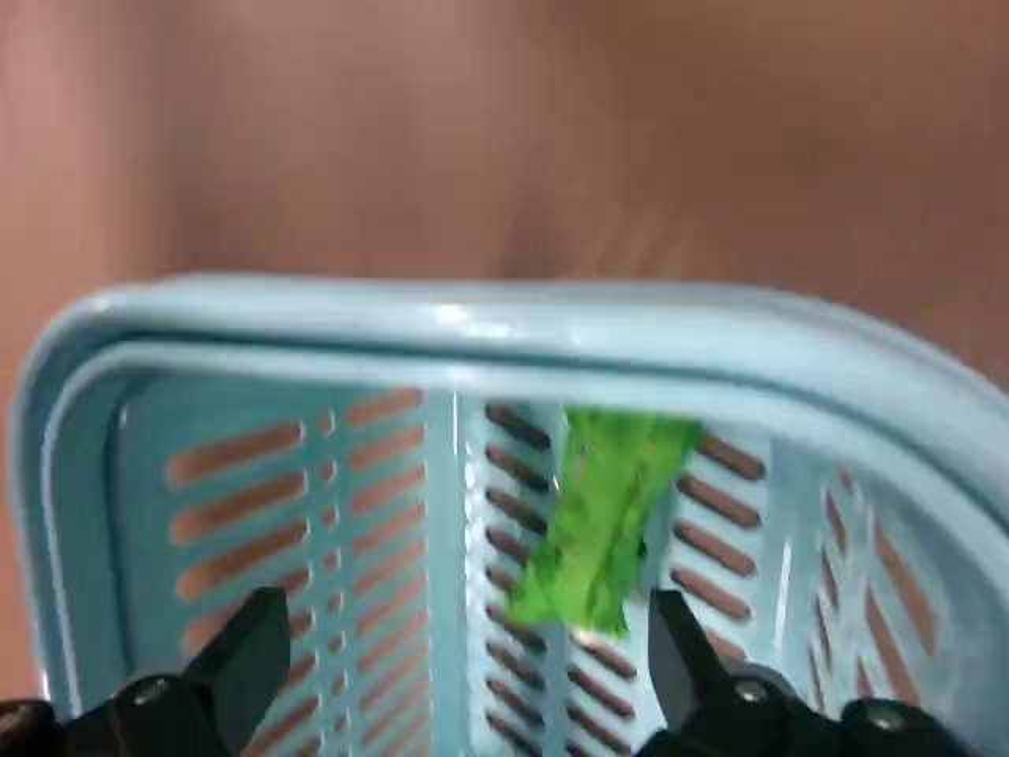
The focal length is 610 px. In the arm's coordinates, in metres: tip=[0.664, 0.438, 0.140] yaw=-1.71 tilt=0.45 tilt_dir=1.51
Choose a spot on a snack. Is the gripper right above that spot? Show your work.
Snack: pixel (599, 511)
Where the gripper would land: (597, 480)
Error right in the picture ≈ 0.001 m
Error up in the picture ≈ -0.013 m
Picture right, in the arm's axes = (cos(yaw), sin(yaw)) = (cos(-1.71), sin(-1.71)) = (-0.139, -0.990)
Picture up, in the arm's axes = (-sin(yaw), cos(yaw)) = (0.990, -0.139)
Move = error right × picture right + error up × picture up = 0.001 × (-0.139, -0.990) + (-0.013) × (0.990, -0.139) = (-0.013, 0.001) m
Goal = tip + move = (0.664, 0.438) + (-0.013, 0.001) = (0.651, 0.439) m
Length of the move = √((-0.013)² + 0.001²) = 0.013 m
Lined up (within 0.02 m)? 0.013 < 0.02, so yes
